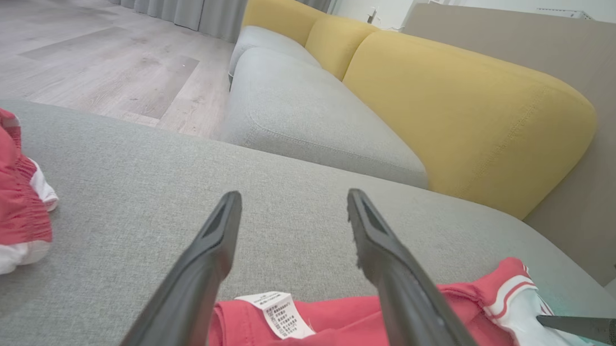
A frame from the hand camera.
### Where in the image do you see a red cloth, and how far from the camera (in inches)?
[337, 326], 7.8 in

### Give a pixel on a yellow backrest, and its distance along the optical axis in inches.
[454, 107], 33.1 in

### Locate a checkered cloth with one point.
No checkered cloth in this image.

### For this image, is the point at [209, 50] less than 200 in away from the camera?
Yep.

